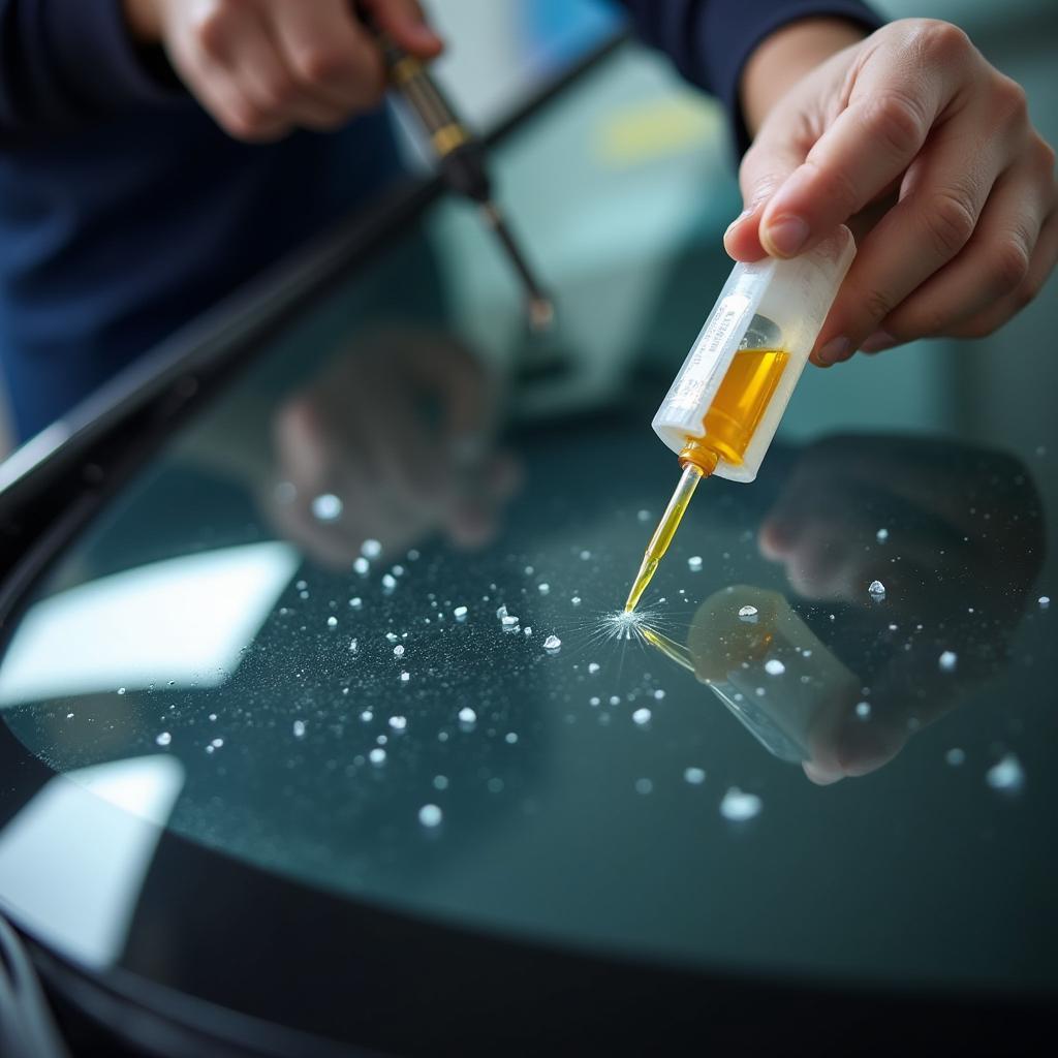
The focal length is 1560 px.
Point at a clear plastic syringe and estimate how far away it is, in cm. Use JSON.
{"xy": [742, 376], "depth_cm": 40.4}
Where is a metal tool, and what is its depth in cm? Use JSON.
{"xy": [460, 163], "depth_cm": 56.7}
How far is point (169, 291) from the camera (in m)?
0.695
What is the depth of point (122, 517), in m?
0.510
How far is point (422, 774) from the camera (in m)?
0.360
